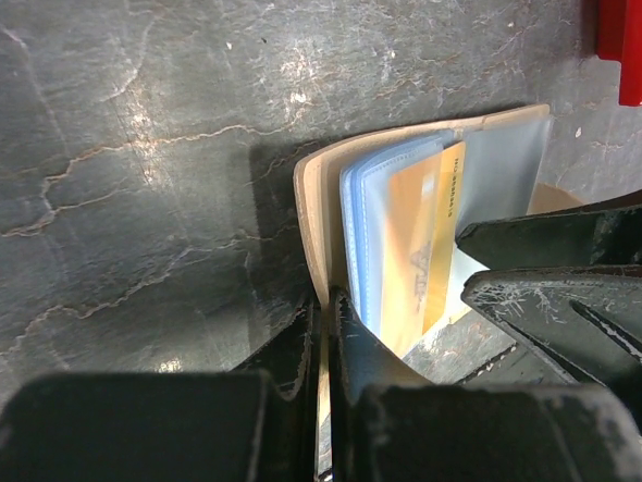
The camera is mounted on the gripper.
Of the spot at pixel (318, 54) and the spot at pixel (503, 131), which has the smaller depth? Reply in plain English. That would be the spot at pixel (318, 54).
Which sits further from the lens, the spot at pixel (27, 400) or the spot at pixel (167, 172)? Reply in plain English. I think the spot at pixel (167, 172).
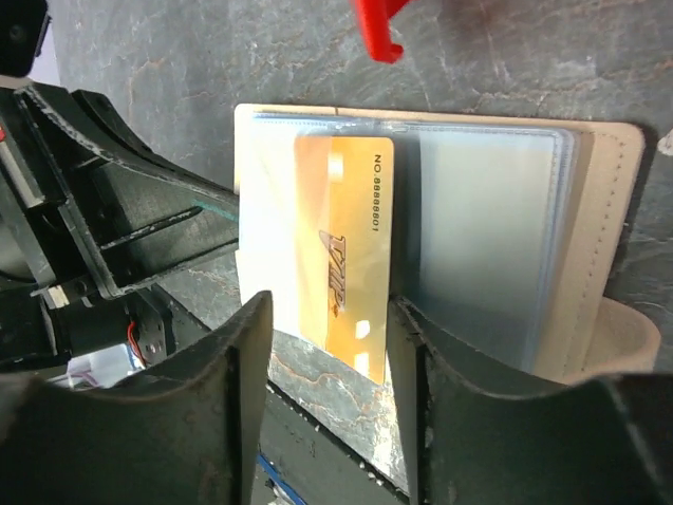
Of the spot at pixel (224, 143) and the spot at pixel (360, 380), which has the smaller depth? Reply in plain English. That would be the spot at pixel (360, 380).
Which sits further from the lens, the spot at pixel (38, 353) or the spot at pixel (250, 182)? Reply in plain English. I think the spot at pixel (38, 353).
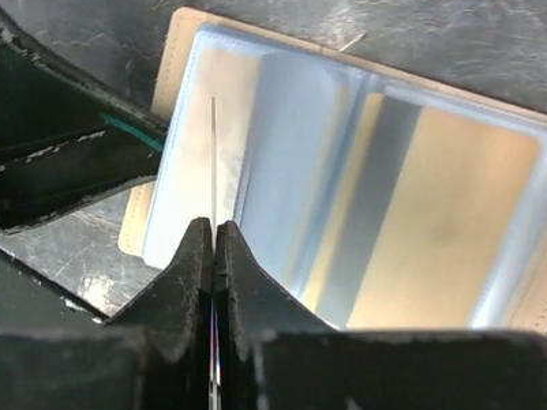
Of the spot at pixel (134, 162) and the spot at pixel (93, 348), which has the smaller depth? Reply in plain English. That would be the spot at pixel (93, 348).
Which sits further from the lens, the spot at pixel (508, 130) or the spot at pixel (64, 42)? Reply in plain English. I think the spot at pixel (64, 42).
